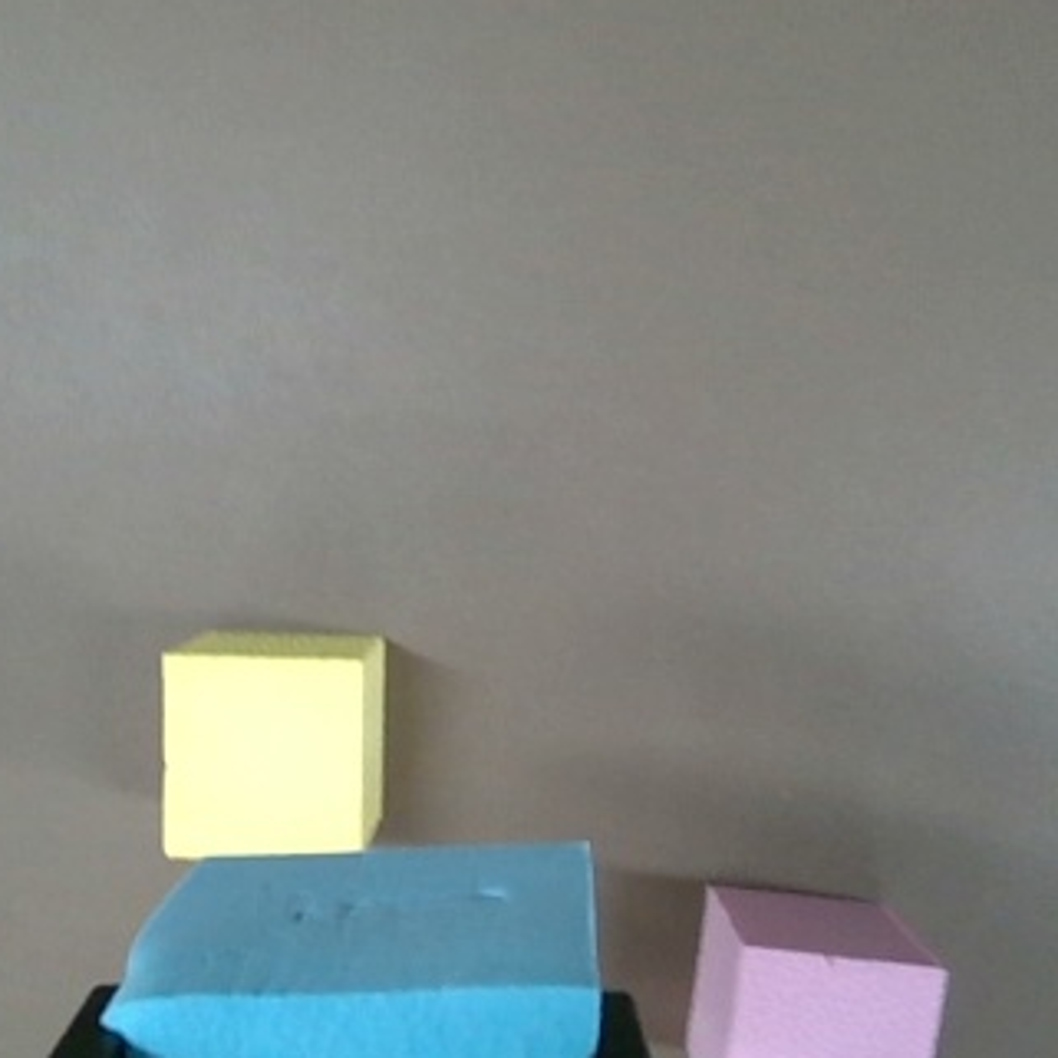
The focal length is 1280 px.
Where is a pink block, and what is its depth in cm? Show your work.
Position in the image: (812, 1033)
Endpoints: (694, 1005), (936, 1038)
Size in the image = √((936 - 694)² + (1038 - 1005)²) = 244 px
Physical size ≈ 7.5 cm
Depth = focal length × physical size / size in the image = 1280 × 7.5 / 244 = 39.3 cm
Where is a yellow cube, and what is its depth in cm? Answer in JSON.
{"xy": [271, 716], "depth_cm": 38.3}
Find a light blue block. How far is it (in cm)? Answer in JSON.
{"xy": [357, 1033], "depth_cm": 14.0}
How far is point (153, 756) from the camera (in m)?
0.448
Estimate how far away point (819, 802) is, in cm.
43.5
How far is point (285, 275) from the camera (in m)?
0.428
